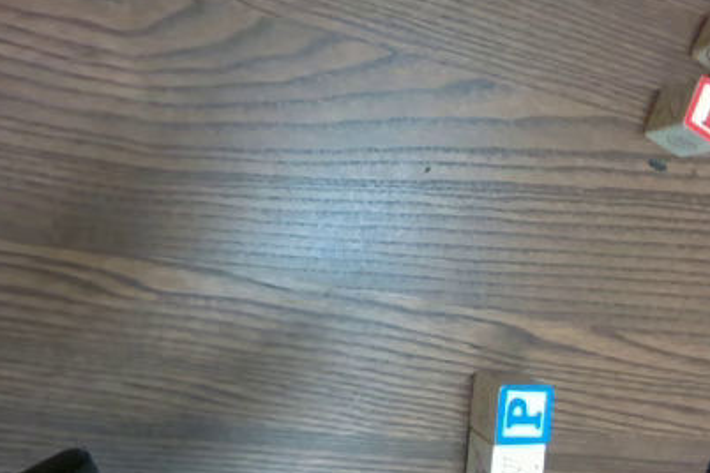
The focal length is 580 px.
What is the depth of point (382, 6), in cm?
28.2
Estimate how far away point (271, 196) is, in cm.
27.1
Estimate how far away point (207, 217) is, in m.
0.263
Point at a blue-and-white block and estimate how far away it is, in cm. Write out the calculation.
Position in the image: (513, 403)
Endpoints: (473, 407), (552, 414)
Apparent size = √((552 - 473)² + (414 - 407)²) = 79 px
Real size ≈ 3.9 cm
Distance = focal length × real size / apparent size = 580 × 3.9 / 79 = 28.6 cm
